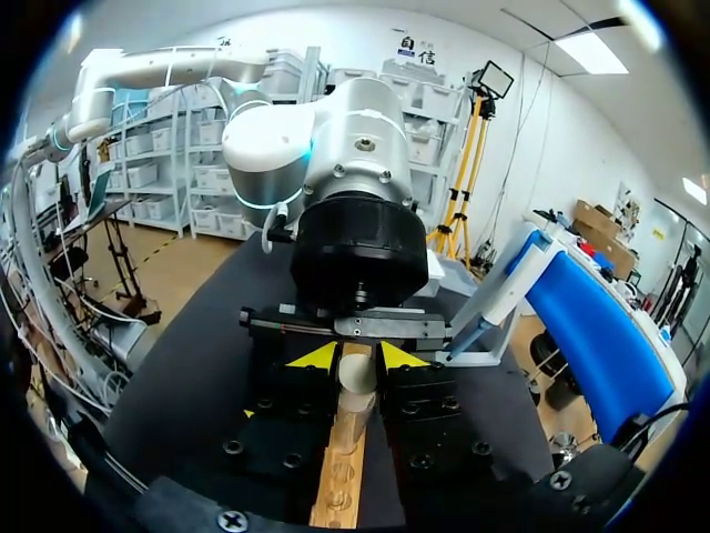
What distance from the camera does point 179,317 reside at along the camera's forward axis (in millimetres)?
347

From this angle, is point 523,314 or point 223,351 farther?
point 523,314

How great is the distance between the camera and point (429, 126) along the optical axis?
1311 millimetres

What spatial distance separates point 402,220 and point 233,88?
21.86 inches

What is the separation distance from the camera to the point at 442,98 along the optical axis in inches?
52.48

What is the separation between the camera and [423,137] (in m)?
1.427

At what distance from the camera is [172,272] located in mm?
1523

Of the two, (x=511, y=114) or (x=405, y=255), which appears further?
(x=511, y=114)

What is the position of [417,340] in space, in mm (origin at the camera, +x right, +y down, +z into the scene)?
(37, 52, 142)

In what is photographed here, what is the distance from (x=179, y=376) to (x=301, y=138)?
380 mm

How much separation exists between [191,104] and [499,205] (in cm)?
329.0

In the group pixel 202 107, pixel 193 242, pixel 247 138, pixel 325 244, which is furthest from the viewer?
pixel 193 242

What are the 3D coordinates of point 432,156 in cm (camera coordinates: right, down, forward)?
(52.3, -75.0, 152.3)

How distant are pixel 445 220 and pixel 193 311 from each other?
1.705 m

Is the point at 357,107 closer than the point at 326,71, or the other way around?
the point at 357,107

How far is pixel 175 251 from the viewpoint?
1.774 metres

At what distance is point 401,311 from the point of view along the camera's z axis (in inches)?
5.85

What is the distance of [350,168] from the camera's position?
0.159 metres

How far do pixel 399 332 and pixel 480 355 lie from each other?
0.334m

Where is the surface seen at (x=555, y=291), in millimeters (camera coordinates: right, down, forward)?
(200, 32, 176)

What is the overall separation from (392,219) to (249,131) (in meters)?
0.192

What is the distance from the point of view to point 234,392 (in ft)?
0.862

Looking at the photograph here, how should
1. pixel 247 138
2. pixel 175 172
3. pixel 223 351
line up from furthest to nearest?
1. pixel 175 172
2. pixel 223 351
3. pixel 247 138
